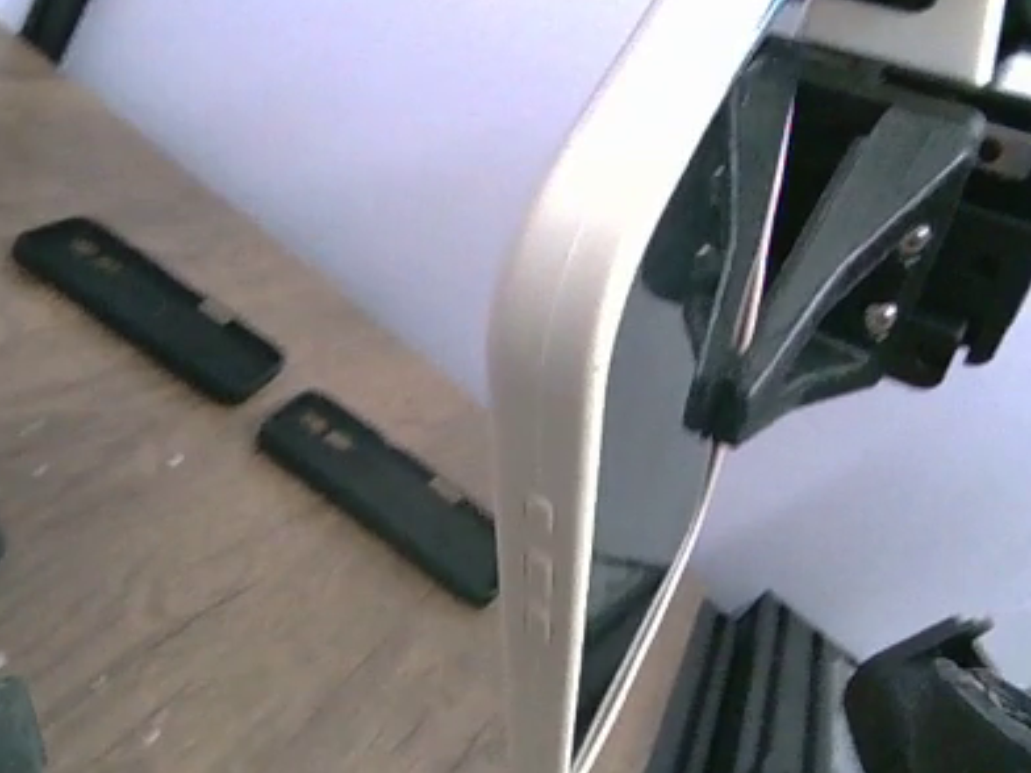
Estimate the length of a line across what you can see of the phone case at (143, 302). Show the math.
Actual size ~ 15.5 cm
Opposite edges: (36, 229), (264, 385)
Size in the image = sqrt((264 - 36)**2 + (385 - 229)**2) = 276 px
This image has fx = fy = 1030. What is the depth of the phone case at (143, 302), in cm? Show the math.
Depth = focal length * actual size / size in the image = 1030 * 15.5 / 276 = 57.8 cm
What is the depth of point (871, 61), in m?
0.233
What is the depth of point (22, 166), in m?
0.642
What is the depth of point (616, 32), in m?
0.720
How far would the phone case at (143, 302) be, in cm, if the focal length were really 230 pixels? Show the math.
Depth = focal length * actual size / size in the image = 230 * 15.5 / 276 = 12.9 cm
